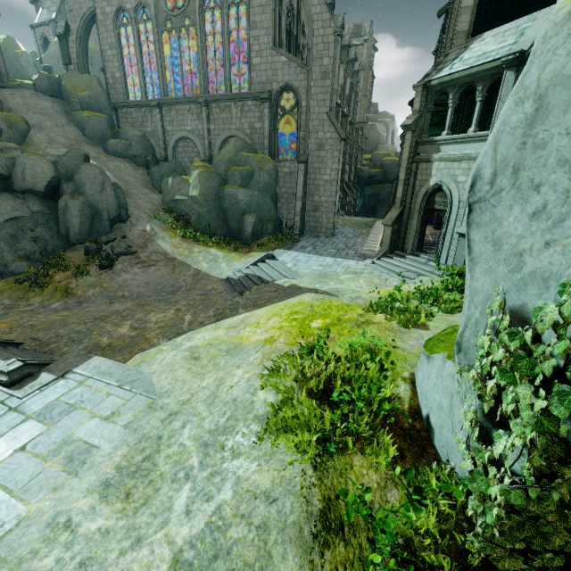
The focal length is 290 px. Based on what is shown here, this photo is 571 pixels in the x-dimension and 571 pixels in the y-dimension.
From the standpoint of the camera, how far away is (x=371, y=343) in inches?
274

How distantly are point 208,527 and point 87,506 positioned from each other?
2.11m

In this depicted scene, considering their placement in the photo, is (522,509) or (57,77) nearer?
(522,509)

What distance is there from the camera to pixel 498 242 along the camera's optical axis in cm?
339

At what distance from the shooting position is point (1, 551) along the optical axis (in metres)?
3.91

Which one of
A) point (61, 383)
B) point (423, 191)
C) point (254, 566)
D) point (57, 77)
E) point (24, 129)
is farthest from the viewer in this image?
point (57, 77)

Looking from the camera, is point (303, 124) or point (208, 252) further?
point (303, 124)

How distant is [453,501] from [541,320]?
2.79 meters

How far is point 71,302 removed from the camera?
14.8 metres

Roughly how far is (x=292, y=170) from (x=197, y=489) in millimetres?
22473

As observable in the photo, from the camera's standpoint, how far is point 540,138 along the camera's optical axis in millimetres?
2834

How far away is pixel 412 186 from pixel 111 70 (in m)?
29.1

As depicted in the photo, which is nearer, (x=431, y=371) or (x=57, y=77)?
(x=431, y=371)

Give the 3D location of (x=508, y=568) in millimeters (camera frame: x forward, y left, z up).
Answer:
(2955, -2304, -2932)

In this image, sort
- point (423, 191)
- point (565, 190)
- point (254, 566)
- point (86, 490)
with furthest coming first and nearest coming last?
point (423, 191) > point (86, 490) > point (254, 566) > point (565, 190)

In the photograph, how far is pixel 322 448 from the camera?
420 cm

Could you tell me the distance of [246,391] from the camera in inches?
231

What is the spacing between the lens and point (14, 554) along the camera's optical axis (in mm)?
3896

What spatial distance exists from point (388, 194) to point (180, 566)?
56.6m

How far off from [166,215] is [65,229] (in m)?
6.38

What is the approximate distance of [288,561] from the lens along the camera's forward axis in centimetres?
352

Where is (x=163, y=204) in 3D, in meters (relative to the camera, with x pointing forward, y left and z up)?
(22.41, 9.56, 6.34)

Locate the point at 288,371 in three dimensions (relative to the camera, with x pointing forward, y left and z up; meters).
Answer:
(5.58, -0.06, -1.68)
